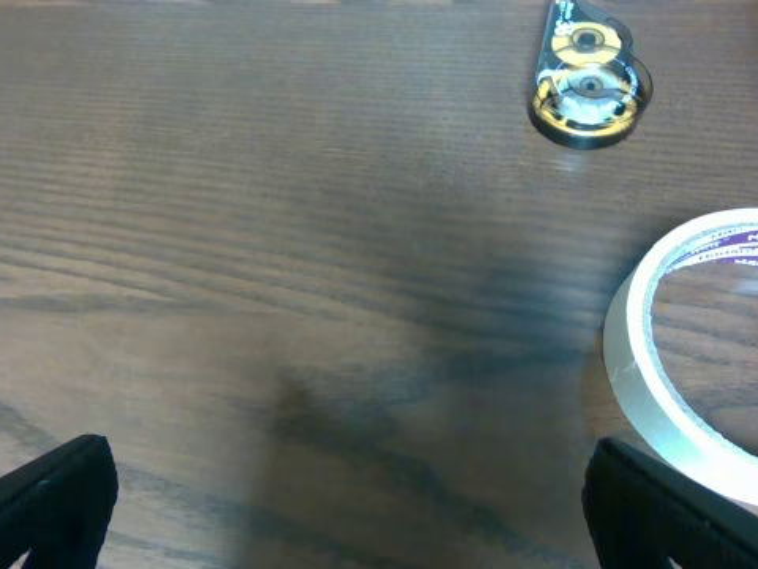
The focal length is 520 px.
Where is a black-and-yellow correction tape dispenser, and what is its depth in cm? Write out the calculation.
Pixel: (596, 87)
Endpoints: (537, 65), (650, 91)
Apparent size = √((650 - 537)² + (91 - 65)²) = 116 px
Physical size ≈ 4.8 cm
Depth = focal length · physical size / apparent size = 520 · 4.8 / 116 = 21.5 cm
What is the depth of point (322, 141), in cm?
23.4
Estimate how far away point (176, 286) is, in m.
0.21
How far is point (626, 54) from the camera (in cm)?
21.7
